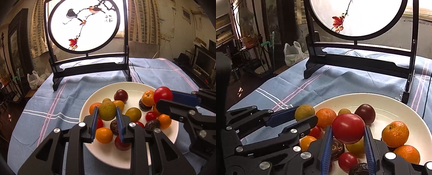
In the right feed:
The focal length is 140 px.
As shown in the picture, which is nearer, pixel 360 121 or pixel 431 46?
pixel 360 121

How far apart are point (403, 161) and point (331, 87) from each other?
1.117ft

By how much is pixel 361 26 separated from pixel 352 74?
0.517 ft

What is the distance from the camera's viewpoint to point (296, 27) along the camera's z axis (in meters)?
1.51

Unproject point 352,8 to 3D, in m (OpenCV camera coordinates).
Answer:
(0.069, -0.220, 0.331)

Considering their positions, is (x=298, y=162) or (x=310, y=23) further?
(x=310, y=23)

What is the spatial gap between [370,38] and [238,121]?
1.168 ft

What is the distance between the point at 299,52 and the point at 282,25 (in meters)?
0.48

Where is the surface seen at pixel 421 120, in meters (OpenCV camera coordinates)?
(0.173, 0.060, 0.199)

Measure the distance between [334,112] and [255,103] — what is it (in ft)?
0.93

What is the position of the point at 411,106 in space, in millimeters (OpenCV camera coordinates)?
(205, 45, 276)

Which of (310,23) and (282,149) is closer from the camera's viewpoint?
(282,149)

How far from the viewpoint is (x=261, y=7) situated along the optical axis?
1576 mm

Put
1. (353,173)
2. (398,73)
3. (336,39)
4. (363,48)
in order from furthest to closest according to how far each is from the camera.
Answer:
(336,39) > (363,48) > (398,73) > (353,173)

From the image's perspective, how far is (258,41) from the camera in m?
2.02

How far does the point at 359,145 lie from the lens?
195 millimetres

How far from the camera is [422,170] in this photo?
0.06 meters

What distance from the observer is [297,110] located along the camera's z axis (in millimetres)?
184

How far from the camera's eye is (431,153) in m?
0.14

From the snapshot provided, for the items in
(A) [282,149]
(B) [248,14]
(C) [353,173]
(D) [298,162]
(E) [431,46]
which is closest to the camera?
(D) [298,162]

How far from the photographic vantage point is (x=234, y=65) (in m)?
3.31

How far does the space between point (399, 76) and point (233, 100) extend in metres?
2.54

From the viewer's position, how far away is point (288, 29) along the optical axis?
144.0 cm
